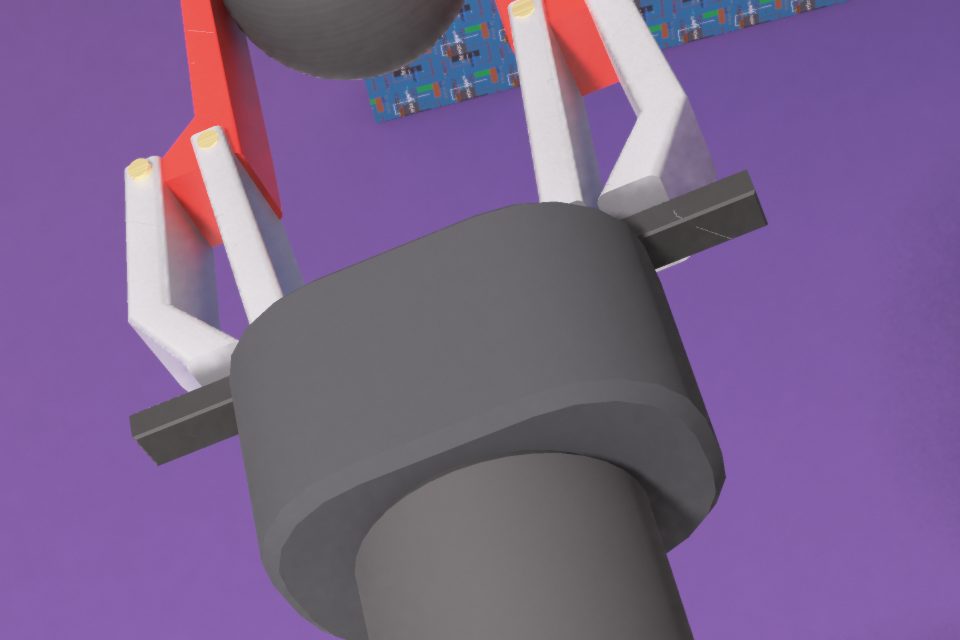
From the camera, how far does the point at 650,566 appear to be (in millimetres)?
332

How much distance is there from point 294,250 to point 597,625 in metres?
1.66

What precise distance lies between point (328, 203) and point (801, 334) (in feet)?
1.56

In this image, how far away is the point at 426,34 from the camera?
44.3 centimetres

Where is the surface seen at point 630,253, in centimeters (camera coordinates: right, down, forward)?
(2.6, -1.1, 36.1)

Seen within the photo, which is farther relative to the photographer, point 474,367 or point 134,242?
point 134,242

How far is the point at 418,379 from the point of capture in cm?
34.2

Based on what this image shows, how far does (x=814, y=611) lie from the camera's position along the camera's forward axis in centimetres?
161.9

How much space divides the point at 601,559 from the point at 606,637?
0.01 meters

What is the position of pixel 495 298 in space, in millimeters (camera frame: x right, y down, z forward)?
(3, -4, 346)

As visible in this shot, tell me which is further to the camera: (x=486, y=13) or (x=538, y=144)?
(x=486, y=13)

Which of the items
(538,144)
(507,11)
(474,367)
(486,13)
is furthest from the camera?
(486,13)

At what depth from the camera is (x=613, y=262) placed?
0.35m

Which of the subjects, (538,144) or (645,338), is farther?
(538,144)

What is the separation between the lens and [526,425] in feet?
1.10

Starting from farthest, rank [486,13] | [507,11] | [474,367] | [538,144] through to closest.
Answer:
1. [486,13]
2. [507,11]
3. [538,144]
4. [474,367]

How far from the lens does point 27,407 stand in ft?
6.17

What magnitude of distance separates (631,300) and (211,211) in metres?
0.11

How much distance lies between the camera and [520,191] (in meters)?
1.97

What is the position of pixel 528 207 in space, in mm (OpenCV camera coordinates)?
(8, -19, 357)

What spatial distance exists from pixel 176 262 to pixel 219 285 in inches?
61.05

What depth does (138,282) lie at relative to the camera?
0.40m

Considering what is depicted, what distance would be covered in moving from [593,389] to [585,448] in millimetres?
14
